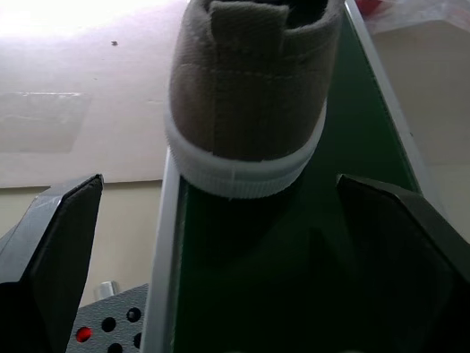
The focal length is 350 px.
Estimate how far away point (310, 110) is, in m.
0.088
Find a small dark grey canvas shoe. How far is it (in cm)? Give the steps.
Location: (254, 58)
Edge pixels: (174, 56), (329, 83)
Size in the image = sqrt((329 - 174)^2 + (83 - 56)^2) = 157 px
True size: about 3.9 cm
Distance = focal length * true size / size in the image = 350 * 3.9 / 157 = 8.7 cm
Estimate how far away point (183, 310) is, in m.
0.092
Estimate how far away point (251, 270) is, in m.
0.098
